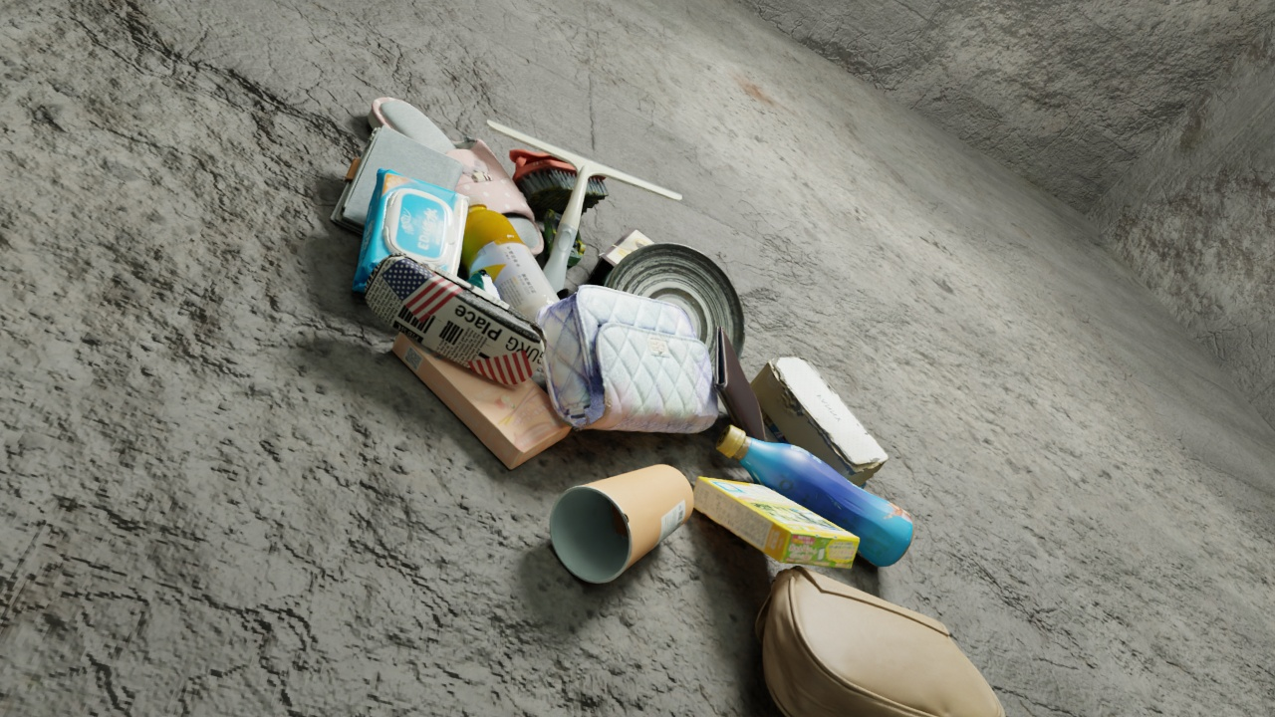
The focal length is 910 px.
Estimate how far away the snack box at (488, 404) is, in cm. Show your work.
Opposite edges: (400, 333), (528, 460)
Actual size ≈ 16.1 cm
Size in the image = √((528 - 400)² + (460 - 333)²) = 180 px
Distance = focal length · actual size / size in the image = 910 · 16.1 / 180 = 81.4 cm
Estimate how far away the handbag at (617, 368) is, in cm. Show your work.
Opposite edges: (542, 363), (712, 363)
Actual size ≈ 16.2 cm
Size in the image = 712 - 542 = 170 px
Distance = focal length · actual size / size in the image = 910 · 16.2 / 170 = 86.7 cm
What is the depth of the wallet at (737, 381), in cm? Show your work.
Opposite edges: (719, 327), (769, 441)
Actual size ≈ 13.2 cm
Size in the image = √((769 - 719)² + (441 - 327)²) = 124 px
Distance = focal length · actual size / size in the image = 910 · 13.2 / 124 = 96.9 cm
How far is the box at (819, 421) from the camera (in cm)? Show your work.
Opposite edges: (764, 364), (865, 483)
Actual size ≈ 17.9 cm
Size in the image = √((865 - 764)² + (483 - 364)²) = 156 px
Distance = focal length · actual size / size in the image = 910 · 17.9 / 156 = 104.4 cm
